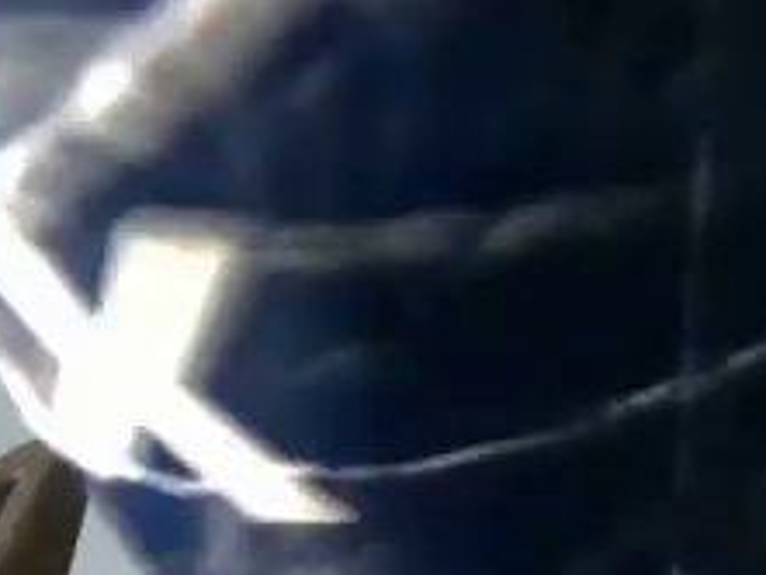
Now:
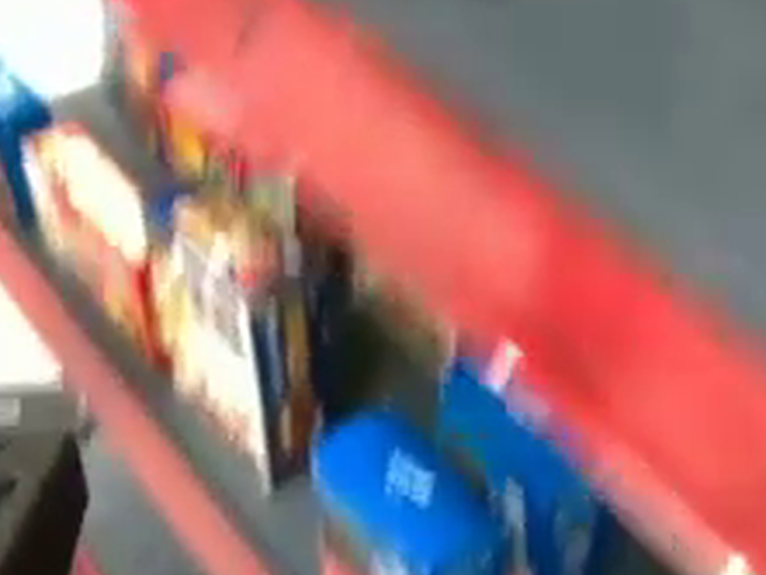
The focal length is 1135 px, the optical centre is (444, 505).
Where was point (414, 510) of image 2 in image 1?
out of view
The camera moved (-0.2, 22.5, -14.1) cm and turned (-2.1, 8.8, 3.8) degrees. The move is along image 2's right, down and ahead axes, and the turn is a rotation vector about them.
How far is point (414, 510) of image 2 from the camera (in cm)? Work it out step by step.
Match in image 1: out of view, so can't triangulate
Depth ≈ 55.1 cm
